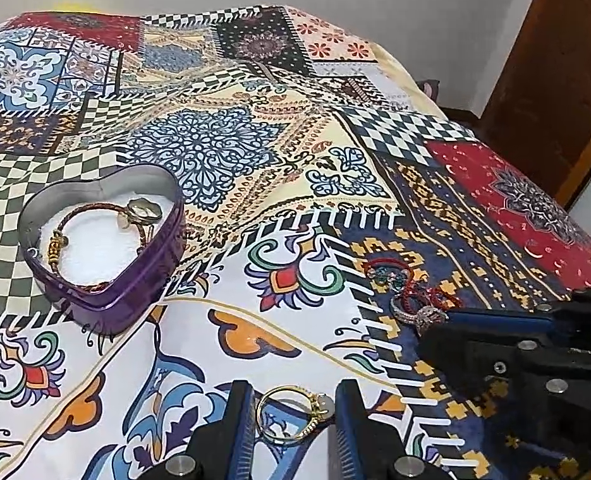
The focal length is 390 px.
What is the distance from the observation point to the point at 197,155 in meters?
0.28

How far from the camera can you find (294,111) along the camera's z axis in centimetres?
32.1

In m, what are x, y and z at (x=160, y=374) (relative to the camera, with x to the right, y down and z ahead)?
(-0.058, 0.055, 0.150)

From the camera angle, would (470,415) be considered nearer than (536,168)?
Yes

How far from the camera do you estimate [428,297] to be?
181 mm

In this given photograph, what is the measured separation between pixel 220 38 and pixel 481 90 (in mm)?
1909

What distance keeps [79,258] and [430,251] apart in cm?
19.2

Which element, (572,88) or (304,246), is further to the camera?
(572,88)

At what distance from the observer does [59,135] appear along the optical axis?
34.7 centimetres

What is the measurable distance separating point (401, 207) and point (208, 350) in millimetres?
153

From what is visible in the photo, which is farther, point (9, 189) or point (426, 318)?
point (9, 189)

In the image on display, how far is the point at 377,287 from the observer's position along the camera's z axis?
0.601 feet

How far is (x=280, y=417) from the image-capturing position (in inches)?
4.89

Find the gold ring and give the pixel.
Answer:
(294,414)

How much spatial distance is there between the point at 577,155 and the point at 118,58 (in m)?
1.85

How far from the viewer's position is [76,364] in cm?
16.6

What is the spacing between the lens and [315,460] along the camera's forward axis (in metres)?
0.11

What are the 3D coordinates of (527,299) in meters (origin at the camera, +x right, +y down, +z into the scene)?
(0.130, 0.029, 0.188)
